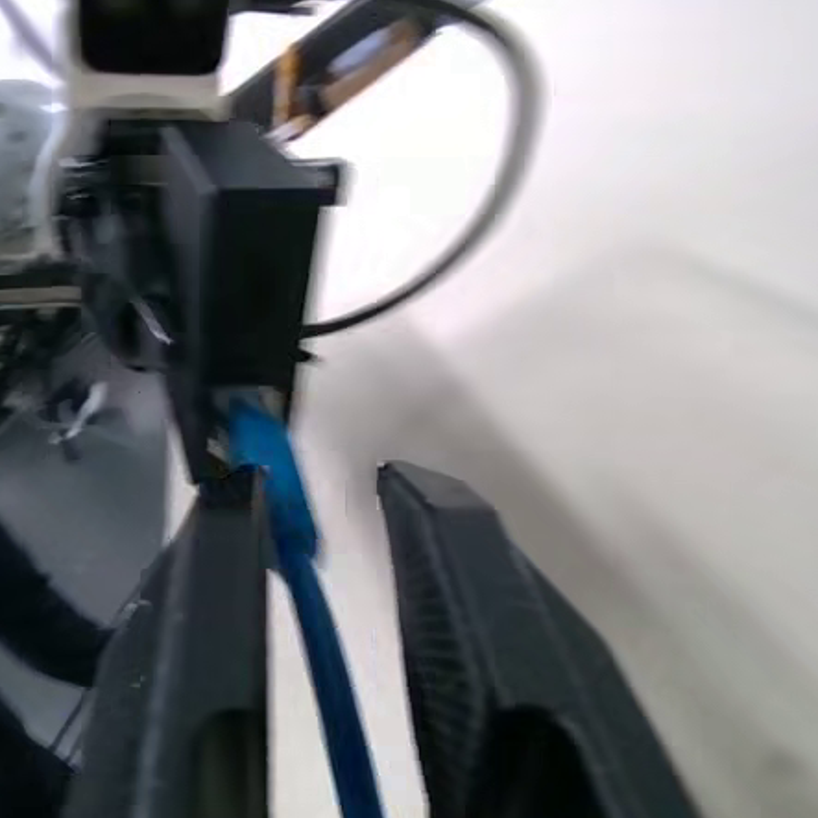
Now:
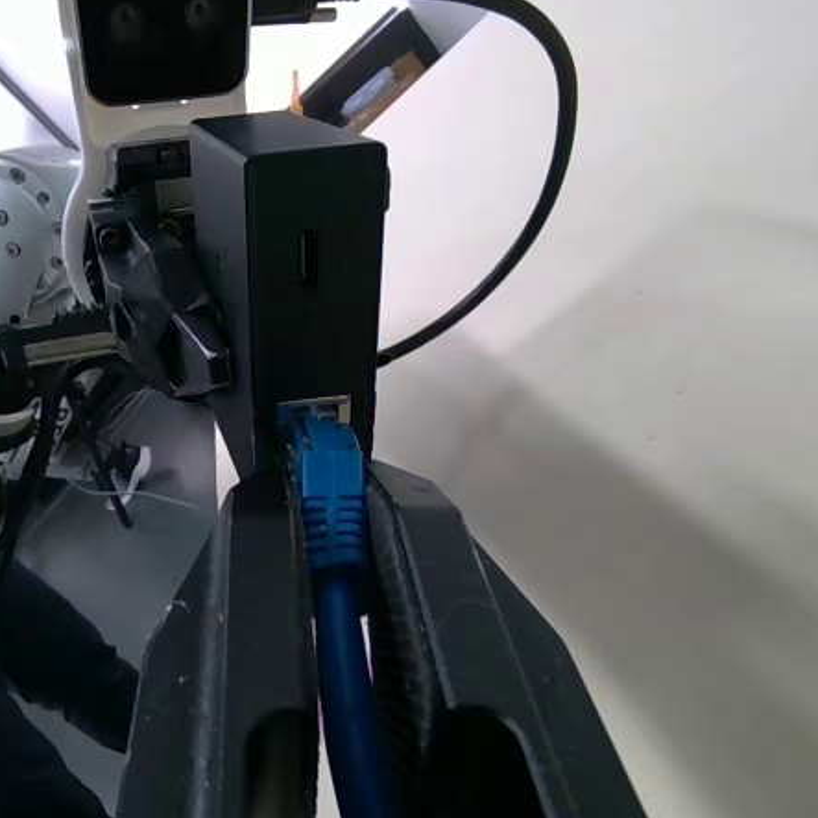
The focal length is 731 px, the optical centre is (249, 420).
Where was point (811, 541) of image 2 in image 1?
[676, 549]
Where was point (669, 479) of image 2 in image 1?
[572, 481]
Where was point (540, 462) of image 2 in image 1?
[465, 452]
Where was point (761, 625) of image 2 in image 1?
[624, 615]
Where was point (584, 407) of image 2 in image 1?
[511, 406]
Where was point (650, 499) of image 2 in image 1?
[554, 497]
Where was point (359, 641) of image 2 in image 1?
on the gripper
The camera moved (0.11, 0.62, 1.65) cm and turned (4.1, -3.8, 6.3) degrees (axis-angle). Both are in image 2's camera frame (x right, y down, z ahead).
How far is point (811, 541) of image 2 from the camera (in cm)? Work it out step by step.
Same point in image 1: (676, 549)
Lens distortion: too large to triangulate
Estimated depth ≈ 15.7 cm
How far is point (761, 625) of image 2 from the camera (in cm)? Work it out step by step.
Same point in image 1: (624, 615)
Lens distortion: too large to triangulate
Estimated depth ≈ 15.3 cm
